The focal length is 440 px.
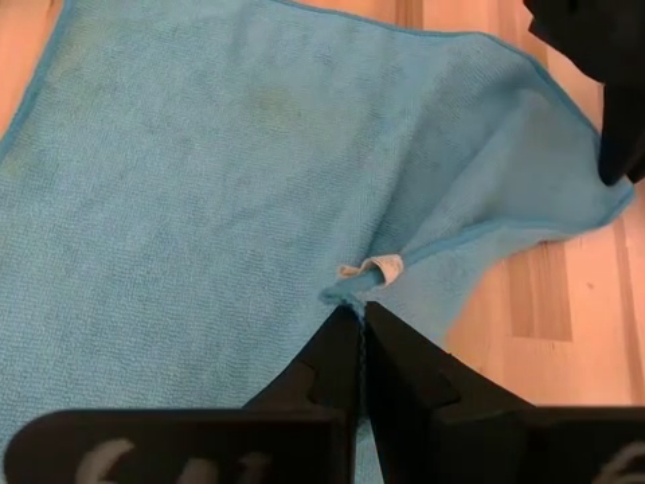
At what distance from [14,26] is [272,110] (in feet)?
0.477

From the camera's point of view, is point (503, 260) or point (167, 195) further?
point (503, 260)

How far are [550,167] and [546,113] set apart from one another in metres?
0.036

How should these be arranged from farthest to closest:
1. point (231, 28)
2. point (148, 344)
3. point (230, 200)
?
point (231, 28) → point (230, 200) → point (148, 344)

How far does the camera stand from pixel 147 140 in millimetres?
227

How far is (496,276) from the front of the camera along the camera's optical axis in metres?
0.244

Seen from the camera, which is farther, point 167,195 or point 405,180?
point 405,180

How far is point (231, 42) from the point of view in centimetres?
25.4

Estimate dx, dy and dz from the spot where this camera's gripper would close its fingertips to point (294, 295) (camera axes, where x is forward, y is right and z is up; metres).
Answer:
(0.110, -0.022, -0.006)

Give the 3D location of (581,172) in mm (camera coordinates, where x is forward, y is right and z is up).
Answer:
(270, 159, 43)

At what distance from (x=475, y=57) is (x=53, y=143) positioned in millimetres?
244

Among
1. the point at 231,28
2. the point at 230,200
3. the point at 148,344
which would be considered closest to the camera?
the point at 148,344

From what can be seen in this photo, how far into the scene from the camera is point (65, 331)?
19.4cm

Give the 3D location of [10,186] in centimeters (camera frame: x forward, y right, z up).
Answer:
(20.7, -15.2, 2.7)

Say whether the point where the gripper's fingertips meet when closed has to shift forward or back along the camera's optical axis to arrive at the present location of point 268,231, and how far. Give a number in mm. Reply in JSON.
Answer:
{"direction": "forward", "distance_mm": 116}

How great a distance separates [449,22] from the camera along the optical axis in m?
0.291

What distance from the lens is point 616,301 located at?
0.255 m

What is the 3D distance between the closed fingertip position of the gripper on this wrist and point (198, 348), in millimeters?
119

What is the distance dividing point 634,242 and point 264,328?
0.763 feet

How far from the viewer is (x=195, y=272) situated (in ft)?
0.698

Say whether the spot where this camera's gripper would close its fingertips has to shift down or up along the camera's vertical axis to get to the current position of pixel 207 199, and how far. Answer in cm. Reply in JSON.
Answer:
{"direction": "up", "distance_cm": 4.2}

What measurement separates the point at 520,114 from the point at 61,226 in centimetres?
26.5

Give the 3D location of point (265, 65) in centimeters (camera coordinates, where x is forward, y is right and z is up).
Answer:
(25.4, -3.4, 10.3)

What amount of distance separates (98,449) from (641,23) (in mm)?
235

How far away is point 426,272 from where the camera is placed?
225 mm

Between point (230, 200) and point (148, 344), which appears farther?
point (230, 200)

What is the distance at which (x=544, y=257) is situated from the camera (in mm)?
254
